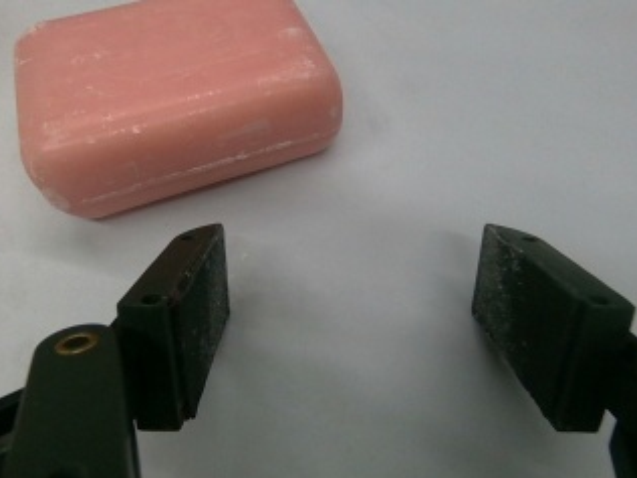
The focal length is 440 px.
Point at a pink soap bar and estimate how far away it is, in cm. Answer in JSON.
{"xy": [178, 93], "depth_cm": 10.2}
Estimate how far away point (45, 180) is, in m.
0.097
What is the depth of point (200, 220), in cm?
11.9
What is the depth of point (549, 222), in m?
0.120
